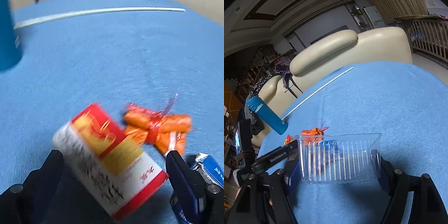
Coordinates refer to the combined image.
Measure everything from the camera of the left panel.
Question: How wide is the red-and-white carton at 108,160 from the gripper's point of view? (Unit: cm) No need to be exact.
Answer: The red-and-white carton at 108,160: about 5 cm.

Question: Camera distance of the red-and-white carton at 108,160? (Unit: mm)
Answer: 126 mm from the camera.

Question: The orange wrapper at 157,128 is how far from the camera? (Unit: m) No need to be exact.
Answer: About 0.17 m.

